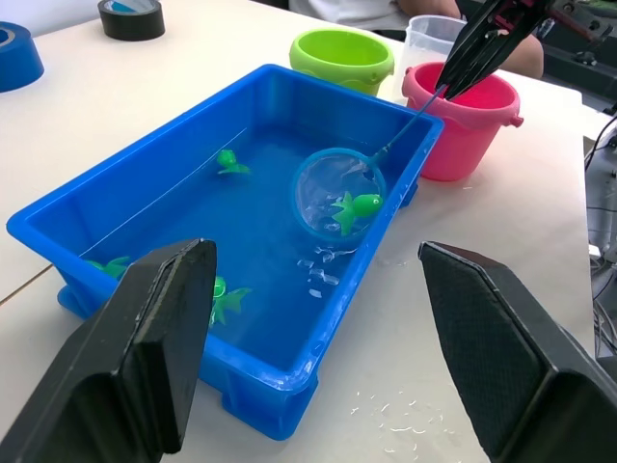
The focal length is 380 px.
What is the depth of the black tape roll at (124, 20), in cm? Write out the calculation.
Real size ≈ 8.6 cm
Edge pixels: (101, 20), (163, 20)
Size in pixels = 163 − 101 = 62 px
Depth = focal length × real size ÷ size in pixels = 380 × 8.6 ÷ 62 = 52.7 cm
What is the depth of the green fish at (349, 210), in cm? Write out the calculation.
Real size ≈ 3.3 cm
Edge pixels: (336, 221), (371, 194)
Size in pixels = √((371 − 336)² + (221 − 194)²) = 44 px
Depth = focal length × real size ÷ size in pixels = 380 × 3.3 ÷ 44 = 28.5 cm
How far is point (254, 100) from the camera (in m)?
0.36
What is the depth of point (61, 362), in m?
0.06
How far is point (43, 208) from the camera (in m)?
0.21
